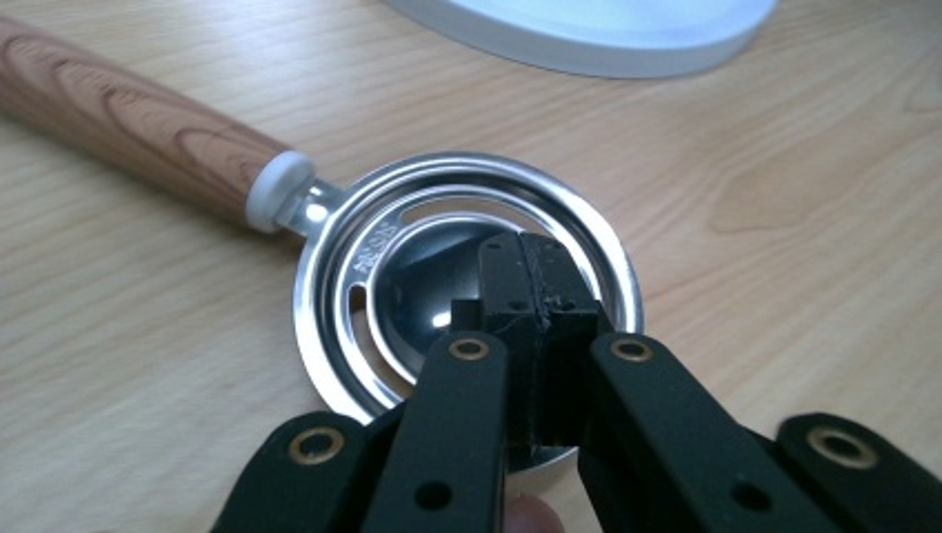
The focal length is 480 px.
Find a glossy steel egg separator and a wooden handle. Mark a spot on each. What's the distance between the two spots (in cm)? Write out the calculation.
Glossy steel egg separator: at (394, 232), depth ≈ 10.3 cm
Wooden handle: at (69, 94), depth ≈ 10.2 cm
Offset across the image ≈ 7.5 cm
Depth offset = 10.3 - 10.2 = 0.1 cm
Total distance = √(offset across the image² + depth offset²) = √(7.5² + 0.1²) = 7.5 cm
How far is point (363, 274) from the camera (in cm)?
9.8
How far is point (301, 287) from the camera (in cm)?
9.9
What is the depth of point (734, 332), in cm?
12.5
